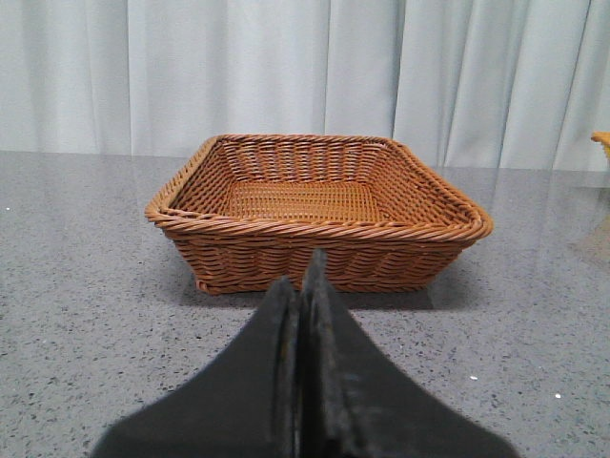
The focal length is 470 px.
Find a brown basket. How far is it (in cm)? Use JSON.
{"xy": [319, 230], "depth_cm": 29.9}
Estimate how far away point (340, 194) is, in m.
0.57
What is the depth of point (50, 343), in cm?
28.3
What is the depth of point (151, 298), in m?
0.34
